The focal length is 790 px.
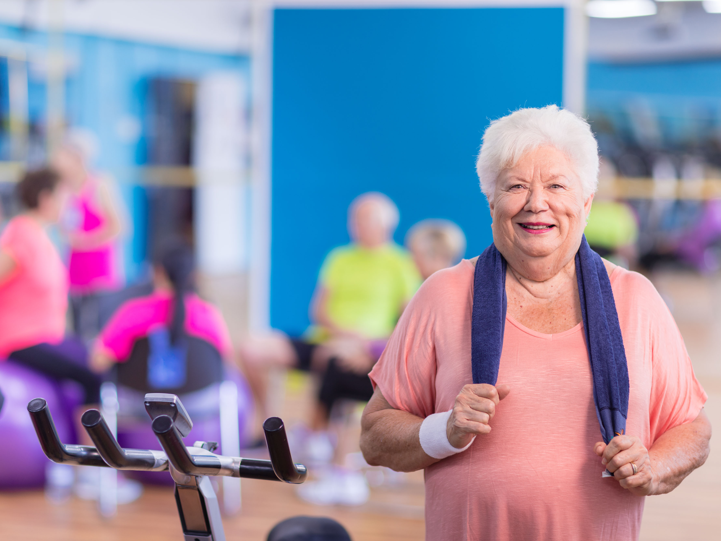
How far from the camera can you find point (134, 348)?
10.3 ft

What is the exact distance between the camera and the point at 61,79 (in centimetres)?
845

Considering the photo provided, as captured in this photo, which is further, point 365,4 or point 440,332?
point 365,4

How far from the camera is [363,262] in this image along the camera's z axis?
3.97 meters

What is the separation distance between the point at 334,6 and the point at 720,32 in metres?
10.1

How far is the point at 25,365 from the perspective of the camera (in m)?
3.41

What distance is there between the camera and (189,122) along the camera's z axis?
985 cm

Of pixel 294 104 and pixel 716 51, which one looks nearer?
pixel 294 104

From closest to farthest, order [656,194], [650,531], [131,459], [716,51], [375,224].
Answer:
1. [131,459]
2. [650,531]
3. [375,224]
4. [656,194]
5. [716,51]

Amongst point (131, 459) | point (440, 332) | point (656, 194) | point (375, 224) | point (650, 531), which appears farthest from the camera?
point (656, 194)

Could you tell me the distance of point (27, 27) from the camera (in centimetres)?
841

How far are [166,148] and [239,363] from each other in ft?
19.2

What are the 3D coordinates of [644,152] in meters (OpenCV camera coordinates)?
(4.47, -1.86, 12.49)

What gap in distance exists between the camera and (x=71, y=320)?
21.9ft

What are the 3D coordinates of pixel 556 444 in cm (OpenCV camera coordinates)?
(34, 30, 139)

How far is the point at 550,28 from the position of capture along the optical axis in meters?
4.08

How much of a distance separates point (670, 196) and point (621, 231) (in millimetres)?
5002

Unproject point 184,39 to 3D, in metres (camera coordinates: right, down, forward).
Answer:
(-2.20, -2.89, 9.91)

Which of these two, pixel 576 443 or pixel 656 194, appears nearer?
pixel 576 443

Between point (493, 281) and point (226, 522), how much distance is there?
206 centimetres

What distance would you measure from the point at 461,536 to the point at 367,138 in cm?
328

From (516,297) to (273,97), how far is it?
338cm

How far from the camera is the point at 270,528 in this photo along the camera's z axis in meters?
3.09
